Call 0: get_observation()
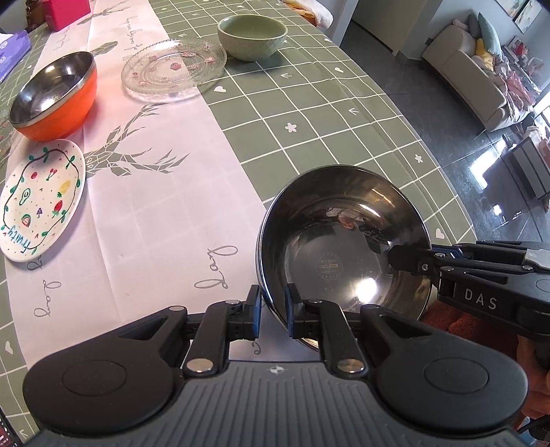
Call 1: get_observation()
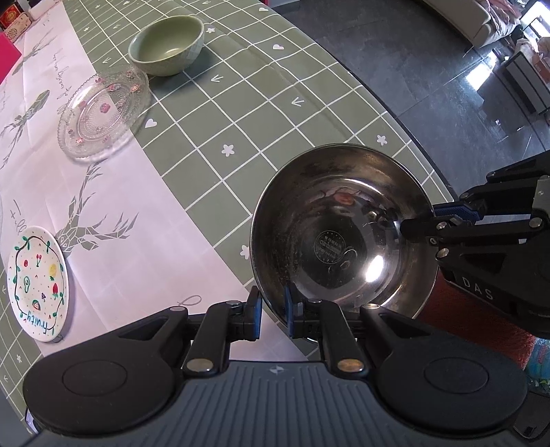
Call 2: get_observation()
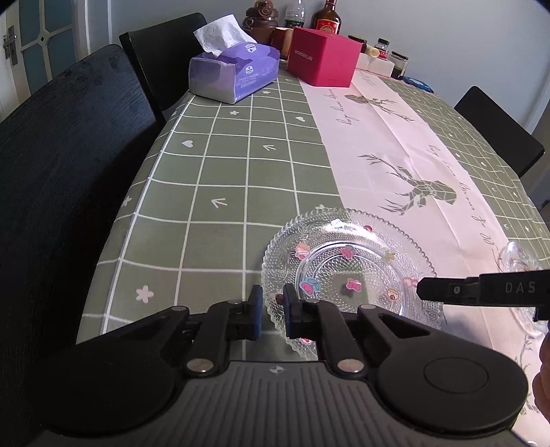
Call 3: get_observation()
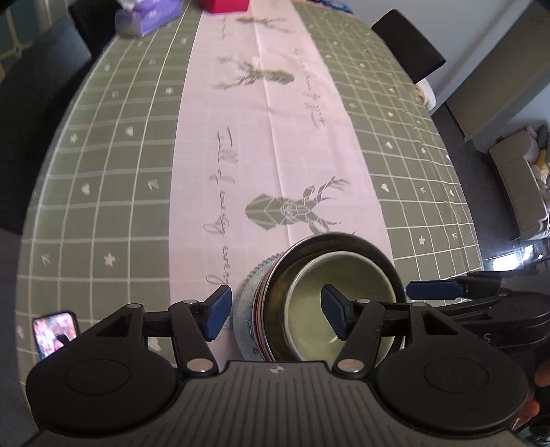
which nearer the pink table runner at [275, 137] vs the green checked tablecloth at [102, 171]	the green checked tablecloth
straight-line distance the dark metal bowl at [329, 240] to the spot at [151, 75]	43.2 cm
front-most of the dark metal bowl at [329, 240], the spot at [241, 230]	the dark metal bowl at [329, 240]
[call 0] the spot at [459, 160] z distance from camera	148.6 cm
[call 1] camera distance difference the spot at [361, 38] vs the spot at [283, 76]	94.3 cm
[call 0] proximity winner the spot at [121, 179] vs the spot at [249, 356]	the spot at [249, 356]
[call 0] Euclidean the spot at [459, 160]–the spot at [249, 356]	198.9 cm
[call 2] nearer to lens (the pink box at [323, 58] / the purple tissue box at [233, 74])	the purple tissue box
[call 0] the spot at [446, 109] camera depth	170.2 cm
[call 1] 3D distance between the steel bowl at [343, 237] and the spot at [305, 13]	177.9 cm
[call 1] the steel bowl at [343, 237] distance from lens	17.7 cm
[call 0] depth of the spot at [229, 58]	31.6 cm
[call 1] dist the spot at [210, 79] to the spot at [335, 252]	26.1 cm
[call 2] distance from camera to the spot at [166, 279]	18.1 cm
